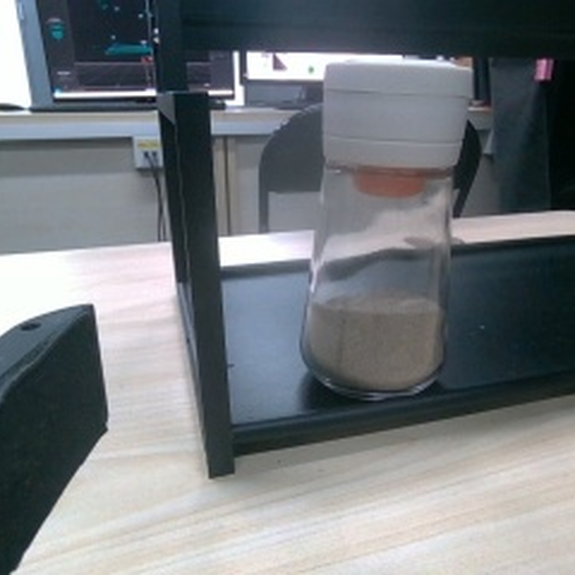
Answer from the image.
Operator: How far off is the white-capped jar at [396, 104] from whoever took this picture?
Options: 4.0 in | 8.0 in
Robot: 8.0 in
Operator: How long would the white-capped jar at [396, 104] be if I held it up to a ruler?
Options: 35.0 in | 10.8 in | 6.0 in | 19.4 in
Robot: 6.0 in
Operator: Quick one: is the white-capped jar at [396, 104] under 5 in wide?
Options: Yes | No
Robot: Yes
